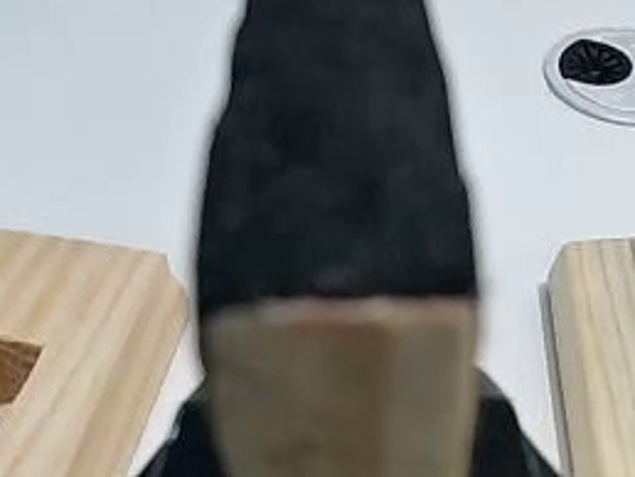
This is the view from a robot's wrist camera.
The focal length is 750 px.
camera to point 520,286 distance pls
8.4 inches
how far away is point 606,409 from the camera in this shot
6.4 inches
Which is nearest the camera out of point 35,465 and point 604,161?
Point 35,465
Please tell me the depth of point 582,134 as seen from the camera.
10.1 inches
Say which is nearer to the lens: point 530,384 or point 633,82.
Point 530,384
